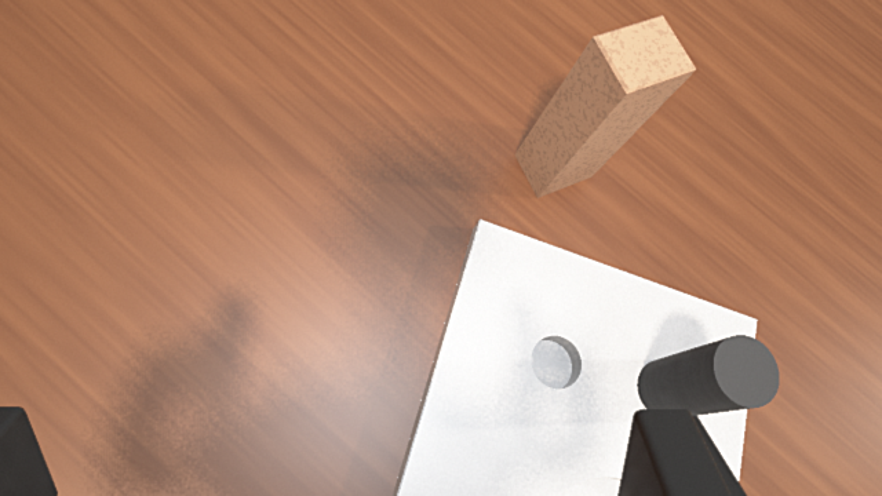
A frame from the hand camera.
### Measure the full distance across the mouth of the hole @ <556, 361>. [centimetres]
2

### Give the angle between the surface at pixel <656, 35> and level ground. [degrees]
0

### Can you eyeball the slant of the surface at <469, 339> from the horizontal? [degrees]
0

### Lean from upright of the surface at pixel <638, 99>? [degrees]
0

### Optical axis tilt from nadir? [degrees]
22

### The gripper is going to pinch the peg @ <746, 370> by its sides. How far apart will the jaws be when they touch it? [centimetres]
2

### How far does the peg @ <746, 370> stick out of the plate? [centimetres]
4

